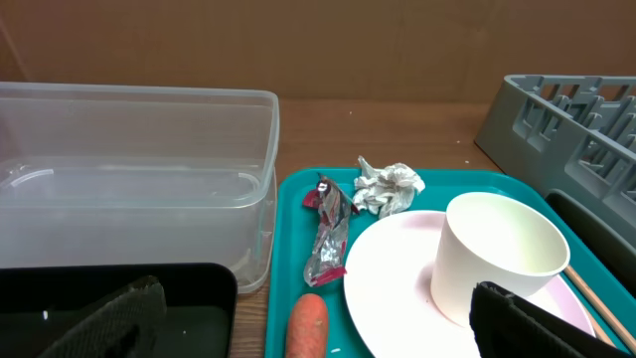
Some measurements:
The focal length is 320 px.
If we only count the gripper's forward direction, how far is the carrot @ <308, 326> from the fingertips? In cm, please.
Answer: 8 cm
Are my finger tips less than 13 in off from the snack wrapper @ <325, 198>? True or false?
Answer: true
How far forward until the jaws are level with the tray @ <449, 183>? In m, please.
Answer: 0.29 m
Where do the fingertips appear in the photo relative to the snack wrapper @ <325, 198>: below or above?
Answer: below
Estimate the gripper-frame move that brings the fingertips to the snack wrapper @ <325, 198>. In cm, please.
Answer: right 1 cm, then down 7 cm, then forward 19 cm
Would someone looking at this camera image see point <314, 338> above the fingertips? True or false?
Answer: false
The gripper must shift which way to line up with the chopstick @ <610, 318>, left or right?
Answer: right
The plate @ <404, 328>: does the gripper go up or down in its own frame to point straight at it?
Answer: down
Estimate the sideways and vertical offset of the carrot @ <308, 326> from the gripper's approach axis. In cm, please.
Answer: left 1 cm, then down 12 cm
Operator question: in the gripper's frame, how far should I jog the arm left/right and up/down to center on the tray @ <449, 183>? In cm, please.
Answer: right 16 cm, then down 11 cm
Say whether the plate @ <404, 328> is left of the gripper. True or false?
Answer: false
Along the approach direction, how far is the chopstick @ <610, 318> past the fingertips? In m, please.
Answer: 0.12 m
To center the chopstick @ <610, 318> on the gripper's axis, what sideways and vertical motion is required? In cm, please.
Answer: right 24 cm, then down 15 cm
